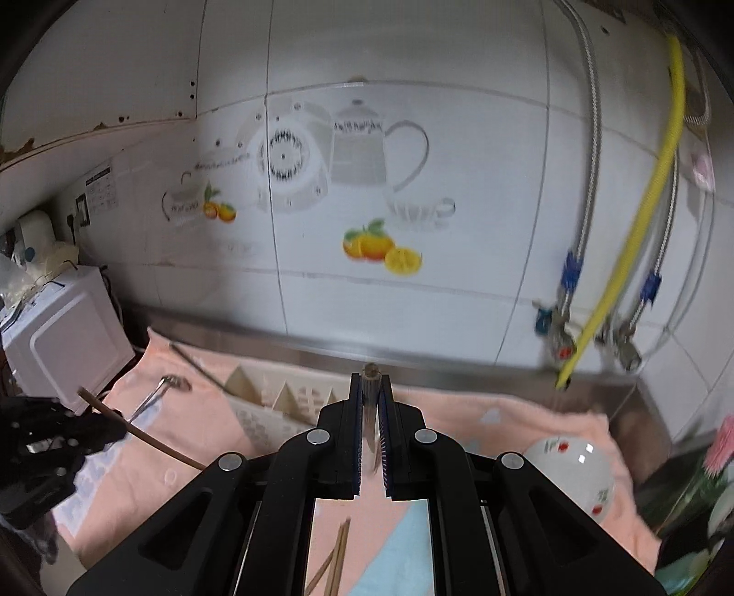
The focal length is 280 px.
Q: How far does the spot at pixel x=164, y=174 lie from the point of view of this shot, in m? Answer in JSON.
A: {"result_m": 0.337}
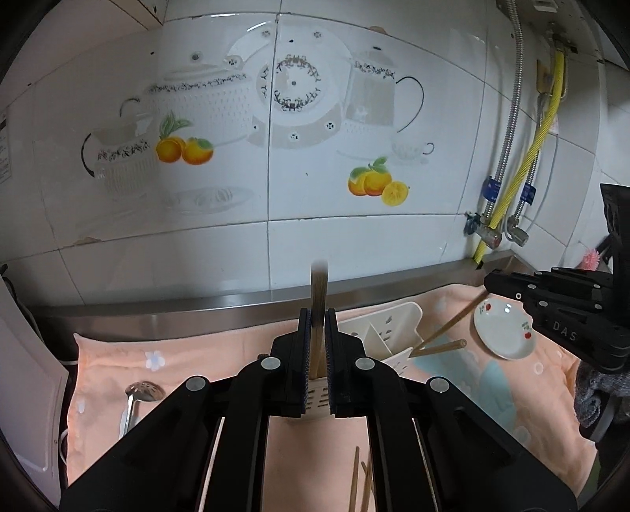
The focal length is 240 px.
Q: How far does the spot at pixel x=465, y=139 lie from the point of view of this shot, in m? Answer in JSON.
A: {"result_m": 0.304}
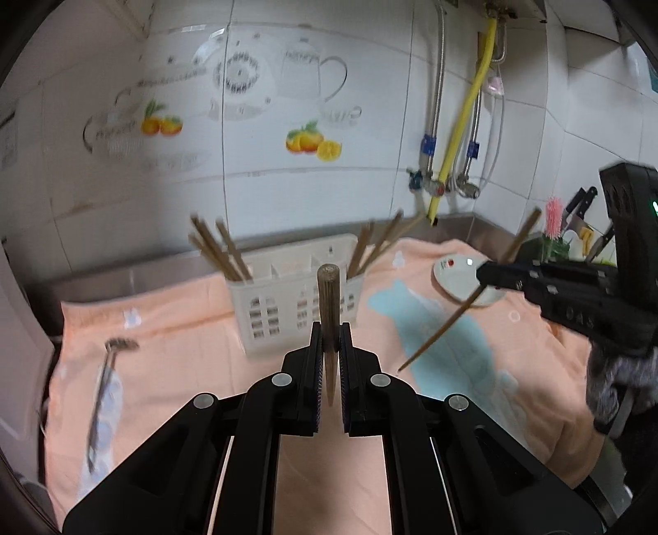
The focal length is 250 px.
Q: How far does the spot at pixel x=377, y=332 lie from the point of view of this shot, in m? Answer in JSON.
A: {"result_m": 0.414}
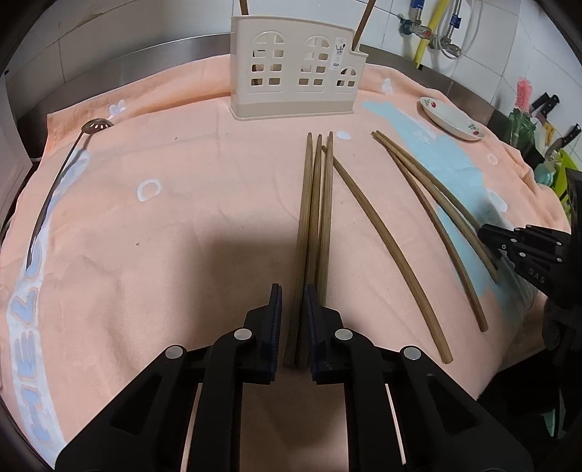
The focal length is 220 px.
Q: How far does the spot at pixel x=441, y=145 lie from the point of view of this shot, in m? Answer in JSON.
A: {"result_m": 0.316}
